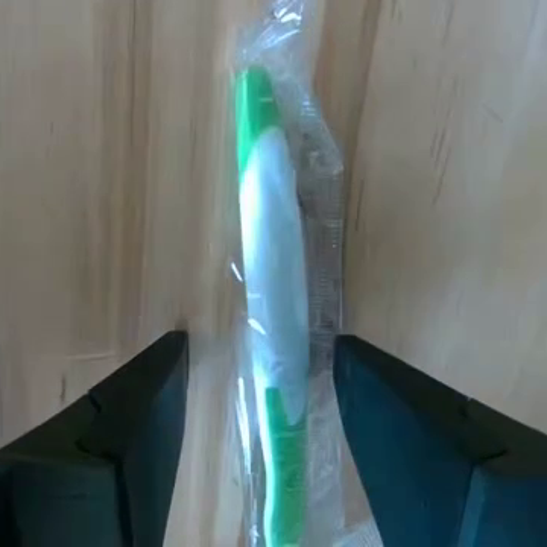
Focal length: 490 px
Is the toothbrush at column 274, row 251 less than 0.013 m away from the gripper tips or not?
No
